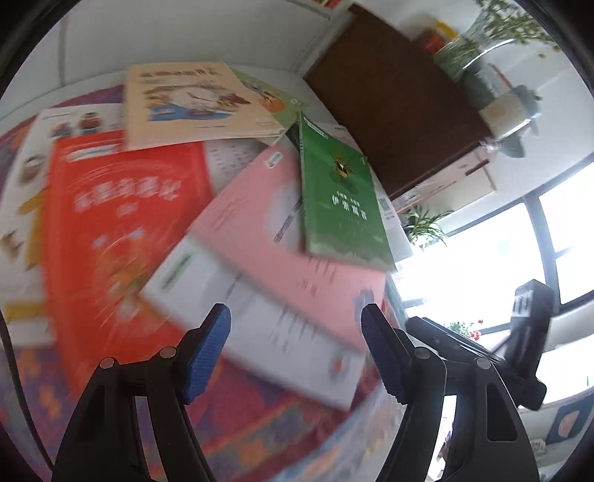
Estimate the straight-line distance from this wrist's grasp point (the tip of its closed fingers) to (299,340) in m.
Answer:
0.08

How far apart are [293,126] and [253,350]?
10.77 inches

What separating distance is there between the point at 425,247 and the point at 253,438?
67.23 inches

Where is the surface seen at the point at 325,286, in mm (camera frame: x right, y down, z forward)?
(33, 41, 235)

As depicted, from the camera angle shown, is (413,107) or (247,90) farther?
(413,107)

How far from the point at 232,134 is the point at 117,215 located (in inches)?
5.15

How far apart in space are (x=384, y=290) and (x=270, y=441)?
227mm

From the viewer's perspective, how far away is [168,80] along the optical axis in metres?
0.20

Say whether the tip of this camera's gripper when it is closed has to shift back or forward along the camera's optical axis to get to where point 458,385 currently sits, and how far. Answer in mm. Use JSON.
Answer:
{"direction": "back", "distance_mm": 79}

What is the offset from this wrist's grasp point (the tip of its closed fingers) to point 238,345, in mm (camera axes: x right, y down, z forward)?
(-44, 43, 35)

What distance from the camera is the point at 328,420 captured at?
0.18 meters

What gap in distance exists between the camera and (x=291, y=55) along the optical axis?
35.8 cm

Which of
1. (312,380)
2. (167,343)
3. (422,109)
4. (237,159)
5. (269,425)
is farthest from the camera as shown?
(422,109)

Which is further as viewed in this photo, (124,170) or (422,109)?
(422,109)

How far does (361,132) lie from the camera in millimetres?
387

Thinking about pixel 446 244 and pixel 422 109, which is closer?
pixel 422 109

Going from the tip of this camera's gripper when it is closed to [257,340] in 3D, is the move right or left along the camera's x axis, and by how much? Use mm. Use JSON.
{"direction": "left", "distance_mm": 30}

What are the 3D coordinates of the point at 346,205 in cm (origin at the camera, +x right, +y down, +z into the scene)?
(6.6, -5.2, 28.1)

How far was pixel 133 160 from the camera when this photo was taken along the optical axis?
151mm

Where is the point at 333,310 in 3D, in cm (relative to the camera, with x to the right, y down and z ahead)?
(4.1, 6.6, 23.0)

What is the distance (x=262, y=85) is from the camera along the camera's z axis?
0.31 metres

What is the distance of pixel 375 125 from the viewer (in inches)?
14.16

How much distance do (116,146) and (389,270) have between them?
352 mm

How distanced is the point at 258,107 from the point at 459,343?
1.076 ft

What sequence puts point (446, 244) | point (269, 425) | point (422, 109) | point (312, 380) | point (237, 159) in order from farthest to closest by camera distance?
point (446, 244), point (422, 109), point (237, 159), point (312, 380), point (269, 425)

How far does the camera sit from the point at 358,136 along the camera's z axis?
39.6cm

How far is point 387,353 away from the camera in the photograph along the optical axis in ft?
0.24
